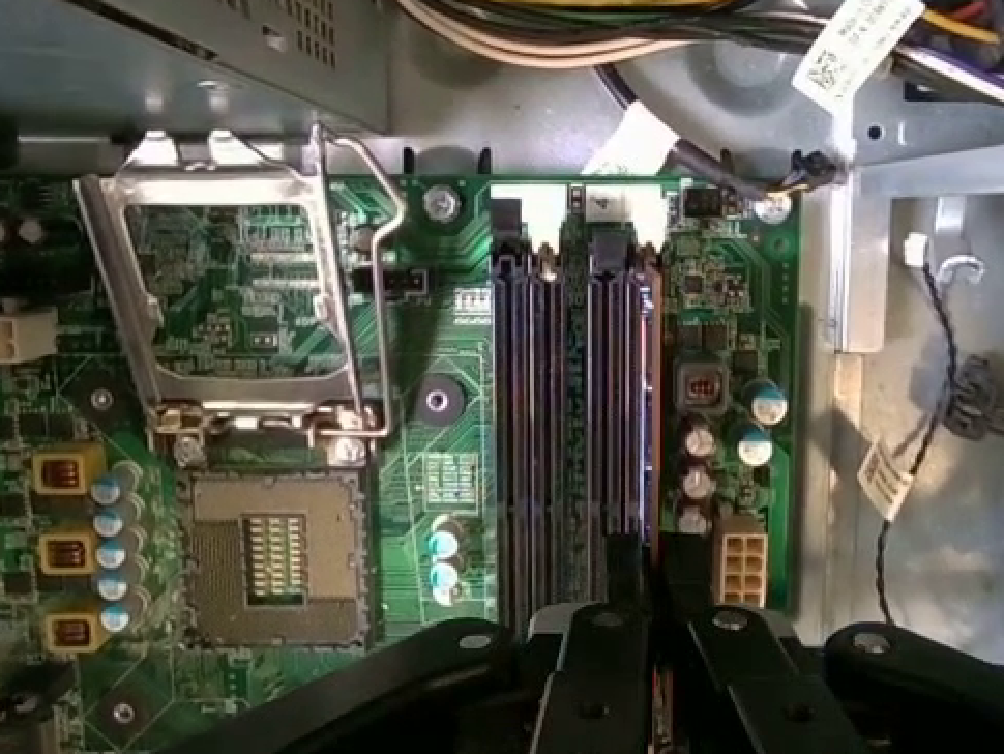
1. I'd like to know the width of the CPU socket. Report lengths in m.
~0.040 m
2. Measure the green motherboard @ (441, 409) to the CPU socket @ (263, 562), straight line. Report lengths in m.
~0.055 m
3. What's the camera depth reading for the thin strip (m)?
~0.173 m
